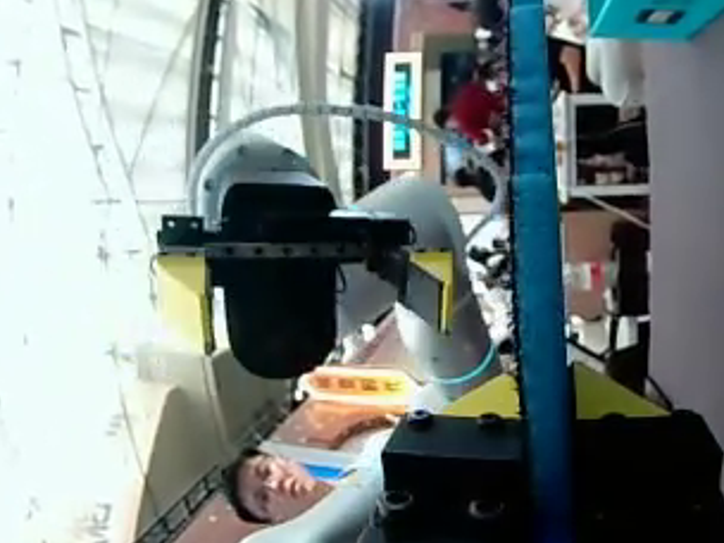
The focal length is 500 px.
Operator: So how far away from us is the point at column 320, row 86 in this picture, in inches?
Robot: 243.3 in
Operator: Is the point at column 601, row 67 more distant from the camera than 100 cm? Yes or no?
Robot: yes
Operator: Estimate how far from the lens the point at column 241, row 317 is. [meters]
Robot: 0.277 m
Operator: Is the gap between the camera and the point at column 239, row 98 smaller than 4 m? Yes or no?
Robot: no
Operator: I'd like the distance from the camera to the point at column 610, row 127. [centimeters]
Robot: 232.0 cm
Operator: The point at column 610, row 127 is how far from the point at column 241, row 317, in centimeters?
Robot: 257.6 cm
